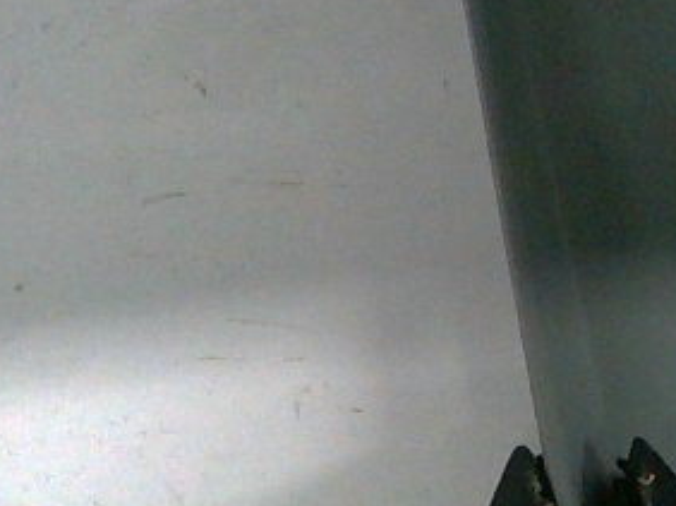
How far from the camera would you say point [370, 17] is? 15.3 centimeters
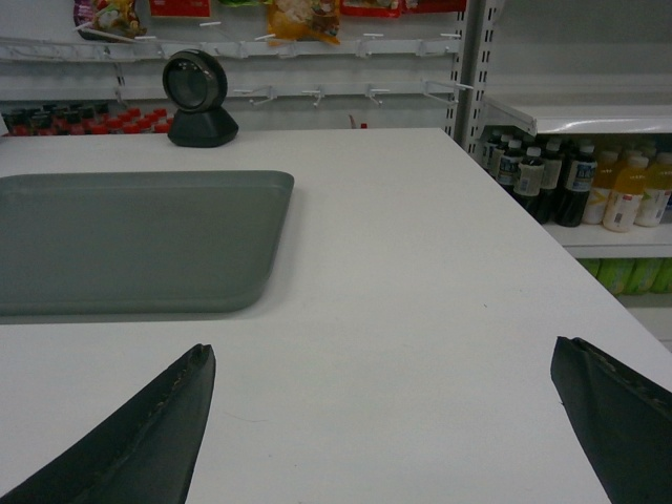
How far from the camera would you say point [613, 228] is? 105.7 centimeters
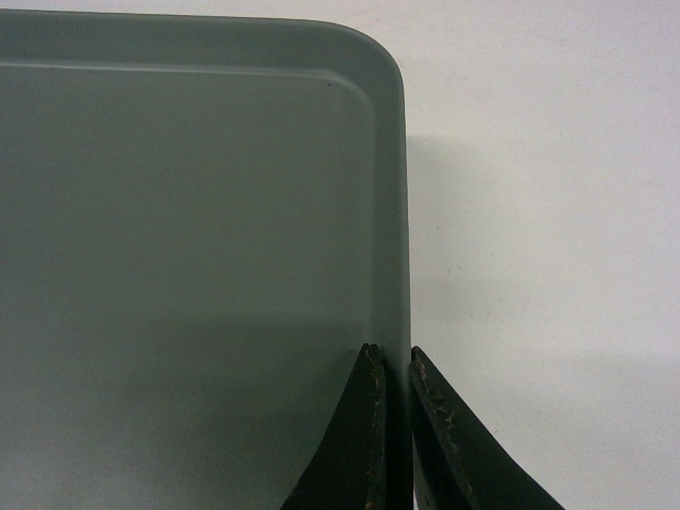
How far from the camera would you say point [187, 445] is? 9.6 centimeters
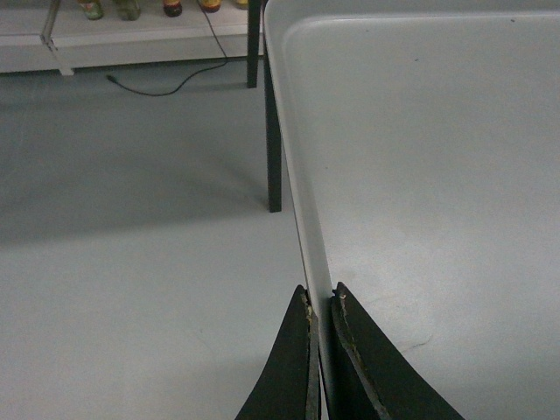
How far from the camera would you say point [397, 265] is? 11.0 centimeters
